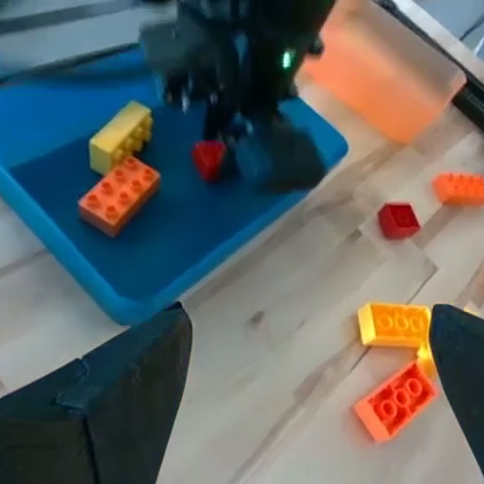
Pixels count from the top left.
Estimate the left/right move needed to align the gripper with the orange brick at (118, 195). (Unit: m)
0.132 metres to the left or so.

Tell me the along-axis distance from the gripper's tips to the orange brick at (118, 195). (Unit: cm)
Still 23.4 centimetres.

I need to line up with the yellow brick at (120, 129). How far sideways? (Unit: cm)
13.9 centimetres to the left, more or less.

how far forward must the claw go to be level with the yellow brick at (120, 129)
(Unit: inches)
10.8 inches or so.

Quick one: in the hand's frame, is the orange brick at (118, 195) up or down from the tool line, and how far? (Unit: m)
The gripper should go 0.023 metres down.

